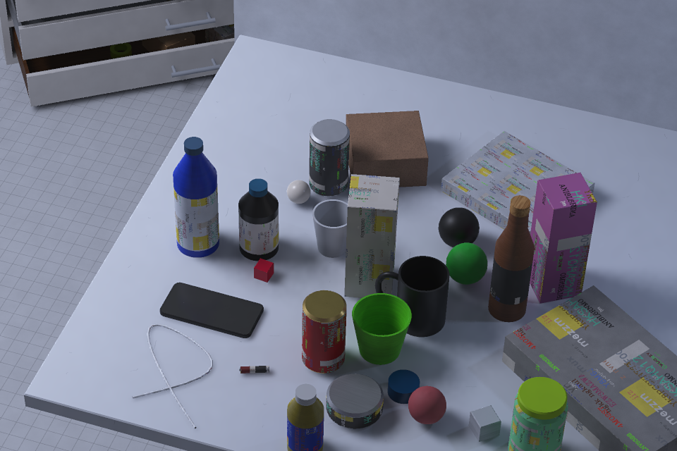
| the box near (561,236) depth | 2.7 metres |
| the box near (561,236) distance from the spot at pixel (369,206) | 0.3 metres |
| the spot at pixel (422,147) depth from viewpoint | 3.0 metres |
| 3D dist the can near (324,331) to the ball near (467,263) | 0.3 metres |
| depth to the can near (324,331) | 2.6 metres |
| distance from the spot at pixel (639,91) to the spot at pixel (316,292) | 0.8 metres |
| the ball near (467,263) distance from lens | 2.8 metres |
| point-to-point distance the spot at pixel (579,143)–the spot at pixel (206,140) | 0.7 metres |
